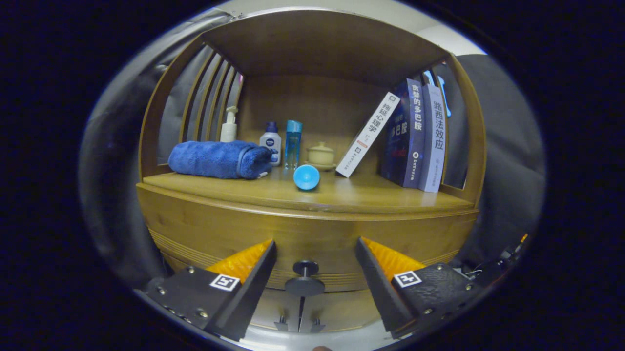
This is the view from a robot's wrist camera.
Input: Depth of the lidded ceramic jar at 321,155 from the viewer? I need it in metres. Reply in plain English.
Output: Roughly 0.391 m from the viewpoint.
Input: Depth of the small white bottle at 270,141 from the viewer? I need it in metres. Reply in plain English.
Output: Roughly 0.410 m from the viewpoint.
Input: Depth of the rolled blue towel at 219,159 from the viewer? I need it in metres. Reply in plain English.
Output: Roughly 0.201 m from the viewpoint.
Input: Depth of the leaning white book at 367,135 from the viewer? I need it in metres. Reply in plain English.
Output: Roughly 0.311 m from the viewpoint.
